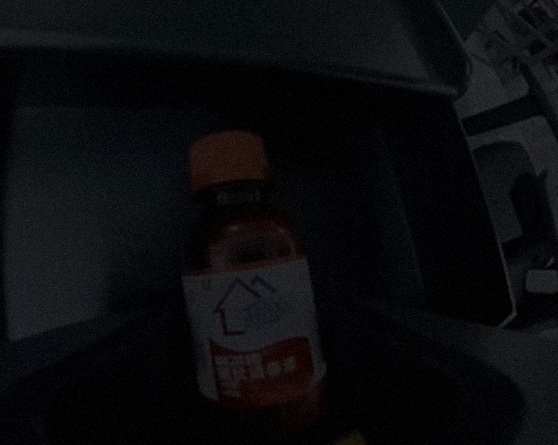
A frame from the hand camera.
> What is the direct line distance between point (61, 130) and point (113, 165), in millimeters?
Around 26 millimetres, point to point.
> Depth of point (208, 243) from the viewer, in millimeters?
The camera is 89 millimetres from point (208, 243).
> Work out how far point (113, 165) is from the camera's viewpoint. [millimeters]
About 120 millimetres.
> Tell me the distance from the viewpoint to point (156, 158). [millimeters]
About 129 millimetres.
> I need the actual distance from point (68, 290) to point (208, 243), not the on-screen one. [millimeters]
Just about 62 millimetres.
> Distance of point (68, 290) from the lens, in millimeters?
Estimated at 107 millimetres.
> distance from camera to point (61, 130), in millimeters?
That's 111 millimetres.
